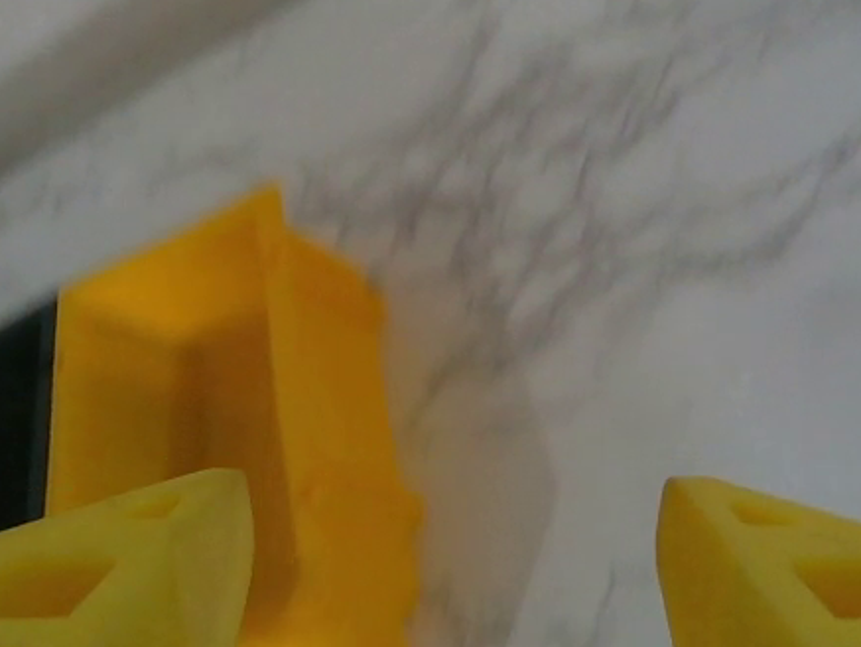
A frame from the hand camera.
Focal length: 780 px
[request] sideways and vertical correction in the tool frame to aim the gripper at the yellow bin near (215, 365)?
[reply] 12.0 cm left, 15.7 cm down
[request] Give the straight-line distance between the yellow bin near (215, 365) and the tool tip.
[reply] 31.5 cm
